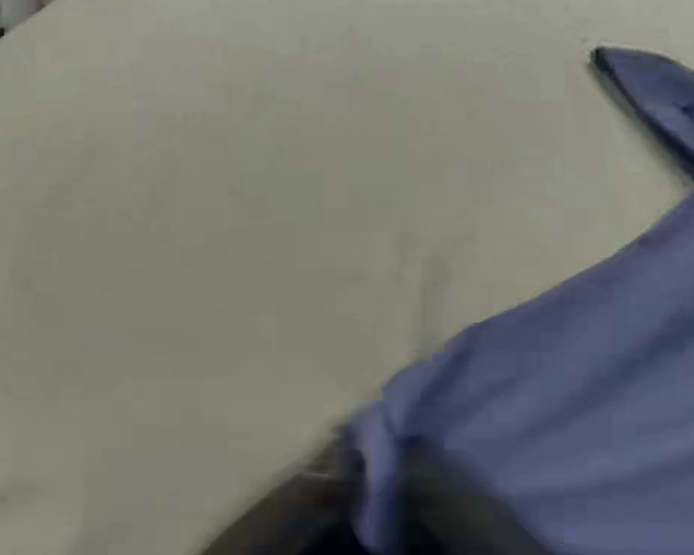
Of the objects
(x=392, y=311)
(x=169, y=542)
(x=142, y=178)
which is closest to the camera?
(x=169, y=542)

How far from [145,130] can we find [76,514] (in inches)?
8.58

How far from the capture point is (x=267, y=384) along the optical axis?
13.8cm

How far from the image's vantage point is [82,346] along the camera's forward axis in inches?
6.05

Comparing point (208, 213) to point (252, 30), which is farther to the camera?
point (252, 30)

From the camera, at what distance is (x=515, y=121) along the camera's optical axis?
209mm

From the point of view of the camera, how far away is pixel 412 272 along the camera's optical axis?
158mm

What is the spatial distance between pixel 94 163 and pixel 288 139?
126 millimetres

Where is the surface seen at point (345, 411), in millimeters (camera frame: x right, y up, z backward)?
(-1, -42, -131)

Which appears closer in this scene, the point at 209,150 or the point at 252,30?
the point at 209,150

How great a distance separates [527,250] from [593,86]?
0.161 m

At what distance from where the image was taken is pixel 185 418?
0.438 feet

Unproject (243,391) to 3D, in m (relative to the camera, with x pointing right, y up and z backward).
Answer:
(-0.035, -0.038, -0.137)

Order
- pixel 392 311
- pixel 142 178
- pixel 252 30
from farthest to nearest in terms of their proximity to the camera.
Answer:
pixel 252 30, pixel 142 178, pixel 392 311

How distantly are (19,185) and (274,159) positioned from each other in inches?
7.45

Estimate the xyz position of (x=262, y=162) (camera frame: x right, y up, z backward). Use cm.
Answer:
(-4.3, 5.7, -20.6)

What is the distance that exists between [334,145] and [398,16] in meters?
0.189

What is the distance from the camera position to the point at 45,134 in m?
0.269

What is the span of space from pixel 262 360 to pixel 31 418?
10.2 centimetres

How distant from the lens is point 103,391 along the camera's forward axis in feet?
0.463

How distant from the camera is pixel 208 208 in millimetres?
191

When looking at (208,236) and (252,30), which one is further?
(252,30)

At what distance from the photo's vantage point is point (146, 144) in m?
0.232
